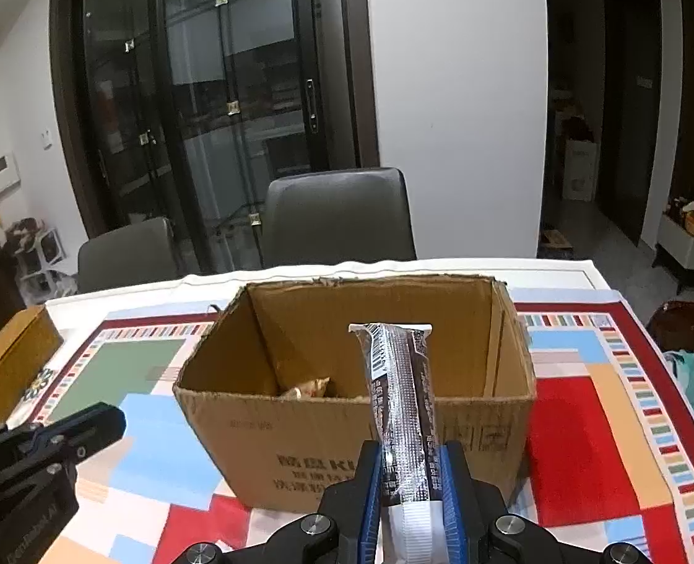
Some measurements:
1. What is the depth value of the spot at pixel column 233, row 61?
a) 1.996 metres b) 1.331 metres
b
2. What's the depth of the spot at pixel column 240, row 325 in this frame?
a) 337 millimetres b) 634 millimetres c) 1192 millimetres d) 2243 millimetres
a
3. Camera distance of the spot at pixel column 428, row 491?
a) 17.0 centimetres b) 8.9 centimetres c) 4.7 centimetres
b
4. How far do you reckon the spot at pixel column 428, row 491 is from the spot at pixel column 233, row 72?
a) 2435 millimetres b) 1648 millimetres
b
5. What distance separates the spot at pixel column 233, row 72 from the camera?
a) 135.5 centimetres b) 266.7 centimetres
a
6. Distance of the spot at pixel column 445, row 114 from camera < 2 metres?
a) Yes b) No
a
